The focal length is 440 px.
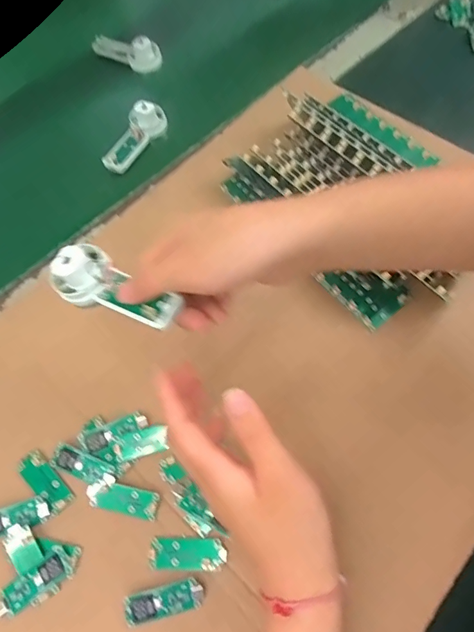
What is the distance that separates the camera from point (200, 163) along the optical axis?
1.400ft

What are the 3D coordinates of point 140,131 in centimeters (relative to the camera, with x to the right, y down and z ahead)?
(-10.6, -20.2, 47.9)

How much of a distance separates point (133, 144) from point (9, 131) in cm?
30.2

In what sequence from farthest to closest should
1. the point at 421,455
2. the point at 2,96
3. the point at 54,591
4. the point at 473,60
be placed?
the point at 2,96
the point at 473,60
the point at 421,455
the point at 54,591

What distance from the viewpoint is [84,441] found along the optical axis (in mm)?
328

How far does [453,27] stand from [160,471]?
0.61 meters

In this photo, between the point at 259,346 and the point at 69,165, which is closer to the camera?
the point at 259,346

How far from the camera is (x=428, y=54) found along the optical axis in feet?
1.77

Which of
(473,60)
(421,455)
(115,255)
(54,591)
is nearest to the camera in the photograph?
(54,591)

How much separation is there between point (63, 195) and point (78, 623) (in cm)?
58.0

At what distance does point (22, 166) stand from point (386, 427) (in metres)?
0.63

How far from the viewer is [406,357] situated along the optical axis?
357mm

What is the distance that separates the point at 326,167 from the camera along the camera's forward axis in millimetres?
381

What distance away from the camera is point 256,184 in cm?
40.2

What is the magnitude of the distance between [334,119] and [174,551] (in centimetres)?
38.4

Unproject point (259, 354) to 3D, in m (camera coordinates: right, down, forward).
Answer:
(0.019, 0.032, 0.366)

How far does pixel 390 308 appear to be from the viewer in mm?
368

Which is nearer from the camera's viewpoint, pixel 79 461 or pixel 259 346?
pixel 79 461

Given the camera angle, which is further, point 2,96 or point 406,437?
point 2,96

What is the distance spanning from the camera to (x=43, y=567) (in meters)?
0.29

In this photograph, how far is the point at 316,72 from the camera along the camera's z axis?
0.52 meters

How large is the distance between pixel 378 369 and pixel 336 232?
0.16m

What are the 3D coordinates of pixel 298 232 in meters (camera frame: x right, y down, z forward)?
(0.034, -0.046, 0.239)
